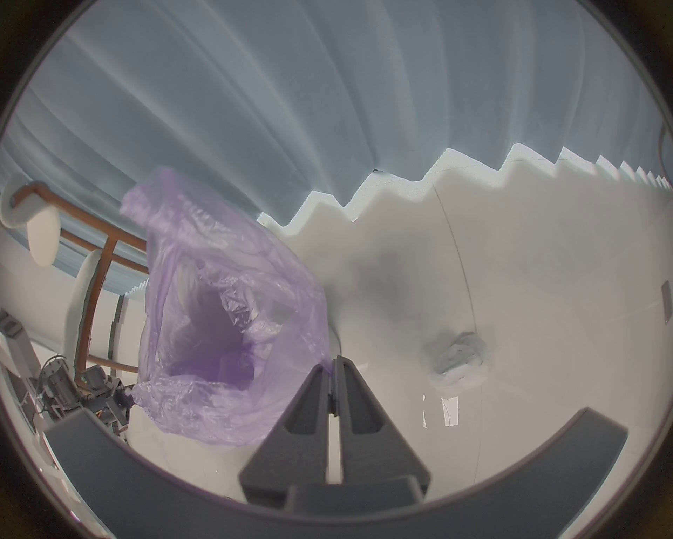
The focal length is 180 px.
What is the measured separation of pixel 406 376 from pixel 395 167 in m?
0.441

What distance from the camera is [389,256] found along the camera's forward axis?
0.381 metres

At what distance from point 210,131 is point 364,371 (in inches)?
21.36

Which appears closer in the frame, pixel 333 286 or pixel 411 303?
pixel 411 303

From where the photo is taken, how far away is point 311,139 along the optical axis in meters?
0.281

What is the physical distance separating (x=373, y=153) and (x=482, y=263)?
1.130 ft

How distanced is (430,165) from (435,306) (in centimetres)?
32.3

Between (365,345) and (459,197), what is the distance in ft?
1.293

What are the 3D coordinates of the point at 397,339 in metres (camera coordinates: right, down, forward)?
(0.113, 0.128, 0.311)

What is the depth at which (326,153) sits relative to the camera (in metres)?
0.318

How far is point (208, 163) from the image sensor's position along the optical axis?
374mm

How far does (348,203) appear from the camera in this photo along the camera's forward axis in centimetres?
44.4

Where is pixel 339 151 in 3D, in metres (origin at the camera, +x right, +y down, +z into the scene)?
(0.007, -0.238, 0.328)

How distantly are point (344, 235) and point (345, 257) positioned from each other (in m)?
0.060

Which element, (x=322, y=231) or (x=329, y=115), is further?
(x=322, y=231)

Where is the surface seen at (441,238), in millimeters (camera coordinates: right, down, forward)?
(223, -66, 348)

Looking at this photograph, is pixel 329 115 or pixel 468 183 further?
pixel 468 183

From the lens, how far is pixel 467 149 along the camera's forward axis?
0.336 meters

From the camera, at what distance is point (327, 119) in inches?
10.45

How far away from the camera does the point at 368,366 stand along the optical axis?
31.1 cm

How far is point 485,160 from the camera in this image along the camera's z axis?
31.8 centimetres

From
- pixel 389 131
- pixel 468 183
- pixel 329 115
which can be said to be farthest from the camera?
pixel 468 183

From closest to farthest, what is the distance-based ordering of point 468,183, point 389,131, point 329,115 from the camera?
point 329,115 → point 389,131 → point 468,183
